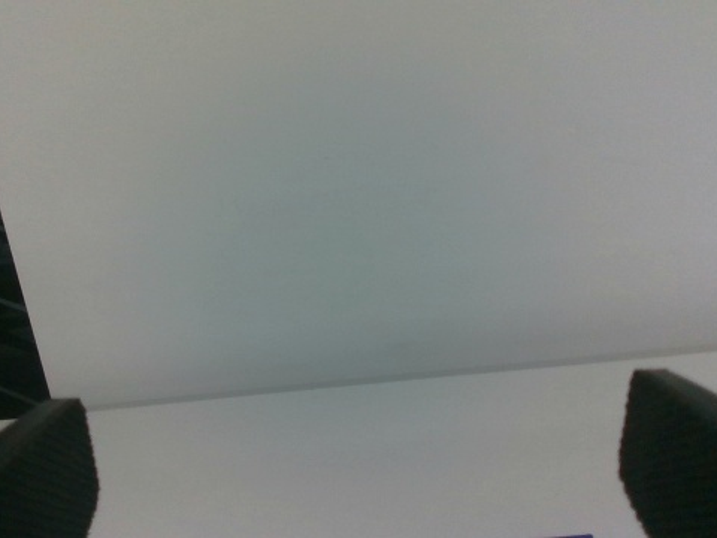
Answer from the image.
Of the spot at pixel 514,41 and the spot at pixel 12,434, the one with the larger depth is the spot at pixel 514,41.
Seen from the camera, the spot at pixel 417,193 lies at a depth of 24.2 inches.
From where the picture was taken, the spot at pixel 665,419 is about 4.2 inches away.
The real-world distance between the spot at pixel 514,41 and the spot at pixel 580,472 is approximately 13.8 inches.
